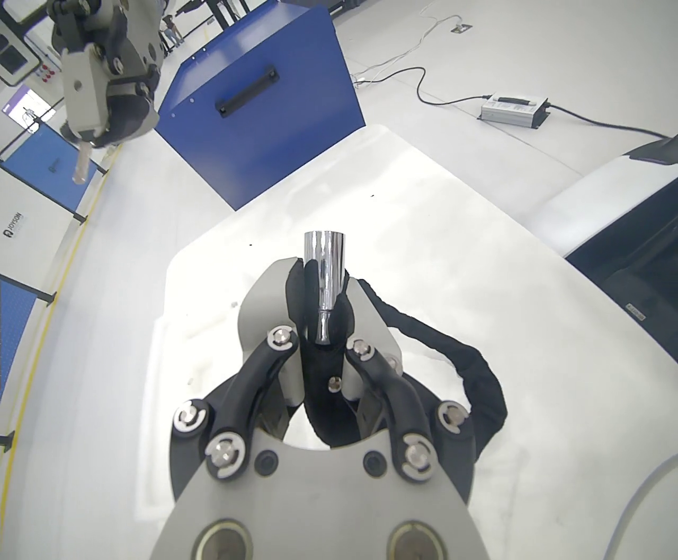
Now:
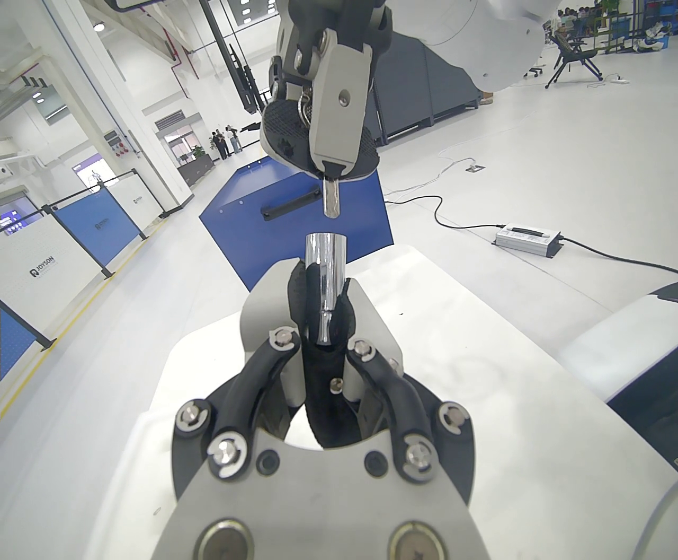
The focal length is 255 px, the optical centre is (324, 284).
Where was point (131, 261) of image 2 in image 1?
[100, 199]
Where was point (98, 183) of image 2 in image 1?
[35, 120]
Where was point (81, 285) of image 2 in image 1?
[59, 235]
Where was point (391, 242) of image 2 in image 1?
[362, 124]
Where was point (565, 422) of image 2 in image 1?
[508, 261]
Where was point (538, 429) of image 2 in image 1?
[485, 270]
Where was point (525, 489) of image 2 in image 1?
[470, 314]
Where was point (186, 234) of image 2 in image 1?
[148, 157]
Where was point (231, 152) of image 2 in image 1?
[171, 47]
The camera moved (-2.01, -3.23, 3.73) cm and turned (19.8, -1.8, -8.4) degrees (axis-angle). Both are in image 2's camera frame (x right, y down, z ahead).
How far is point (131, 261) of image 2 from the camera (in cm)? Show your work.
Same point in image 1: (100, 199)
Lens distortion: too large to triangulate
Estimated depth ≈ 385.9 cm
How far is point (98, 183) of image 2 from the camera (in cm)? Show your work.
Same point in image 1: (35, 120)
Lens distortion: too large to triangulate
Estimated depth ≈ 419.8 cm
